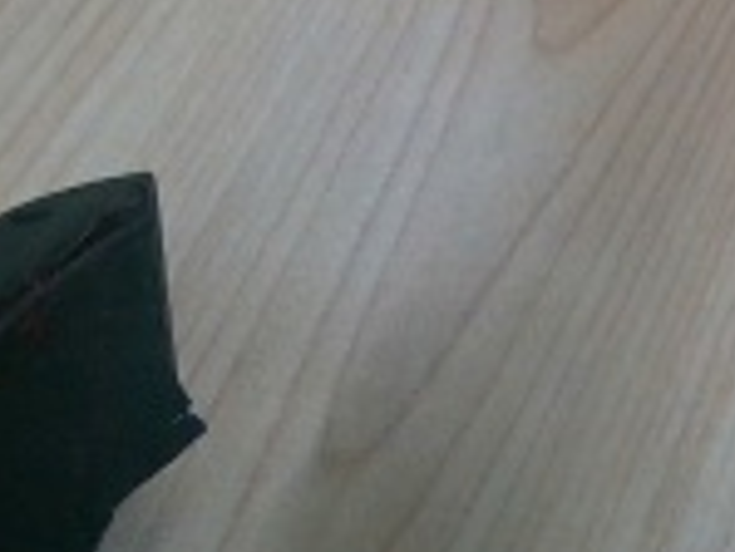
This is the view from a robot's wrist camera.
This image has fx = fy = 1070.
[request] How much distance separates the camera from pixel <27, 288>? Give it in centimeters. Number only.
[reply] 8
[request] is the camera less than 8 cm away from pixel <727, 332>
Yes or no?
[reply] no
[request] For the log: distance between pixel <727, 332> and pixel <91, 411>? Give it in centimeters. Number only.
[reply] 7
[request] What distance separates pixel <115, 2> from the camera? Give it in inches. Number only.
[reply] 6
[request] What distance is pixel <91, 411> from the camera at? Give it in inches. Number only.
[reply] 3
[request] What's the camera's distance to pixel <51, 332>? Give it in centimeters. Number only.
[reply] 8
